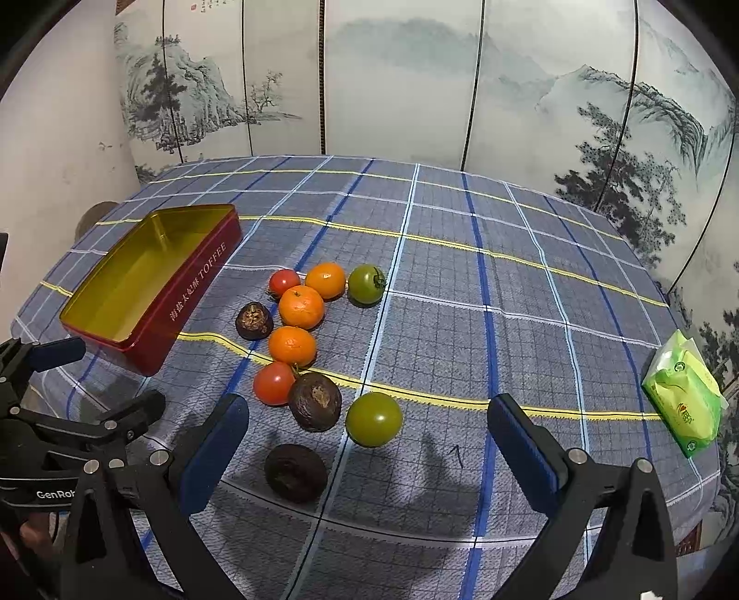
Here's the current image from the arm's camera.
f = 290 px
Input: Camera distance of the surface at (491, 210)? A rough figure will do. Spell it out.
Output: four hundred thirty-six millimetres
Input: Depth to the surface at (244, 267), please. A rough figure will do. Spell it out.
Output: three hundred eight millimetres
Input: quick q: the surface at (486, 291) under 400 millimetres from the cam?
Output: yes
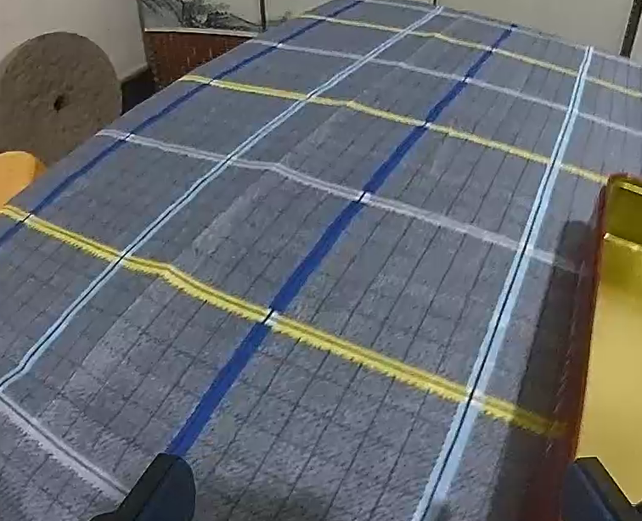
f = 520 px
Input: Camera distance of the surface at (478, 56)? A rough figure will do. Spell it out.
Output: five hundred six millimetres
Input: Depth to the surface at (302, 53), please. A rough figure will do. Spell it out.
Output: five hundred four millimetres
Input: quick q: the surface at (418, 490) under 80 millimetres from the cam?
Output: no
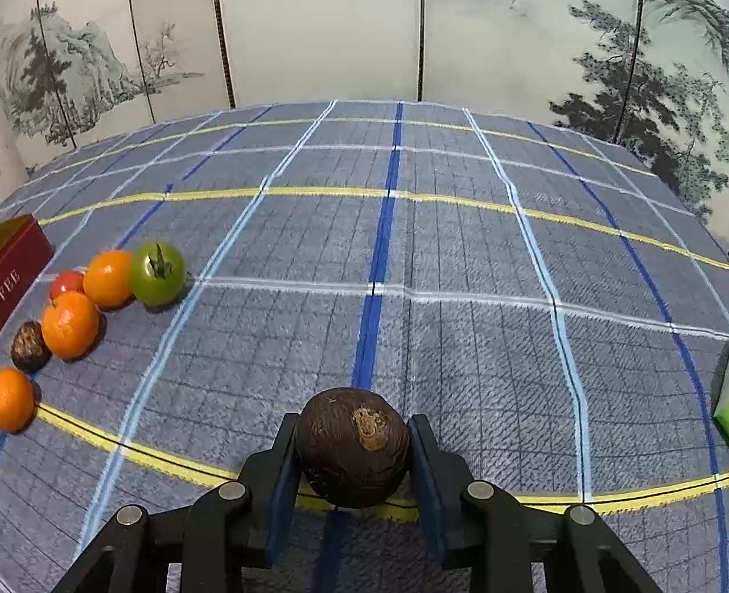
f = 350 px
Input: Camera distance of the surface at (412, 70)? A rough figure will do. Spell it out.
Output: seven hundred fourteen millimetres
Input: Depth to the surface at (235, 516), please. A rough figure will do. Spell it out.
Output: sixty-three millimetres
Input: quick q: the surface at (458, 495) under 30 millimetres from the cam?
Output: no
